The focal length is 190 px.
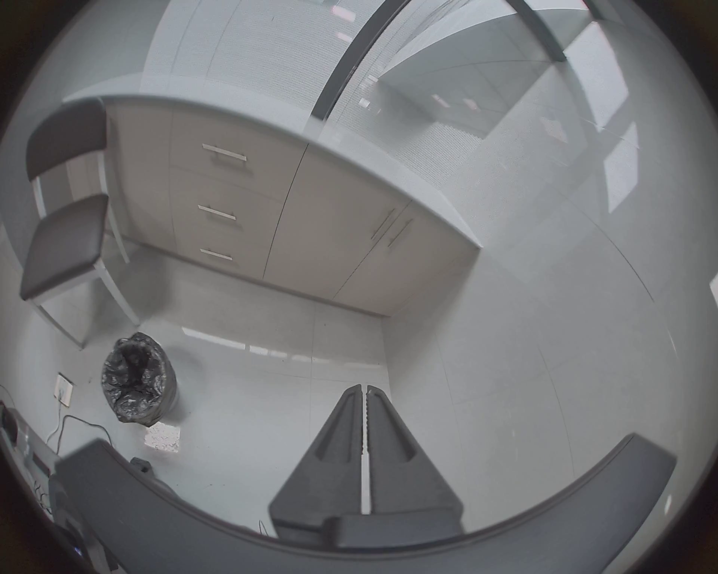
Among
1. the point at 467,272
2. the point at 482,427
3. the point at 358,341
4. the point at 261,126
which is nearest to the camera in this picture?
the point at 261,126

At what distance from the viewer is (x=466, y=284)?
0.808 m

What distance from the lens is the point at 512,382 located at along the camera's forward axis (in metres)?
0.512

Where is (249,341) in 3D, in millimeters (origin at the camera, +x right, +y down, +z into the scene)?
(-507, 251, 801)

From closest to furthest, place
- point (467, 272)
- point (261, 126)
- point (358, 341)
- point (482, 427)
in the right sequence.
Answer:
point (261, 126) < point (482, 427) < point (467, 272) < point (358, 341)

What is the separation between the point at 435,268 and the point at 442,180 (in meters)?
0.616

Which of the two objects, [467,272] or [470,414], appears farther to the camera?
[467,272]

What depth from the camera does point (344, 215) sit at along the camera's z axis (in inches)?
25.38

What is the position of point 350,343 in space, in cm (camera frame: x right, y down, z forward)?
(-5.2, 32.5, 109.5)

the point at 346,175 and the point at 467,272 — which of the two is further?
the point at 467,272

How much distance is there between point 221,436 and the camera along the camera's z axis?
1.697ft

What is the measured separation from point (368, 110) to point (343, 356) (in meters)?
1.251

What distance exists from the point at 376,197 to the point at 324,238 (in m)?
0.250

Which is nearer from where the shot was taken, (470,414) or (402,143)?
(470,414)

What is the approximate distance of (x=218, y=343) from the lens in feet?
2.346

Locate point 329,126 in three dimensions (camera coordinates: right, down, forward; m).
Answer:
(-0.133, -0.696, 0.681)

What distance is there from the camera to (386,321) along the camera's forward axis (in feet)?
4.176

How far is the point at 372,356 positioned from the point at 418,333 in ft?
1.039

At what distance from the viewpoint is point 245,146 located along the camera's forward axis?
1.400ft

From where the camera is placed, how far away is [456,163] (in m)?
0.968

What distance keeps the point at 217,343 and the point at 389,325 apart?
0.968 meters

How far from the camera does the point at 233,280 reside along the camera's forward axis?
0.915 m

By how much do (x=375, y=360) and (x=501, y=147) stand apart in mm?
1386
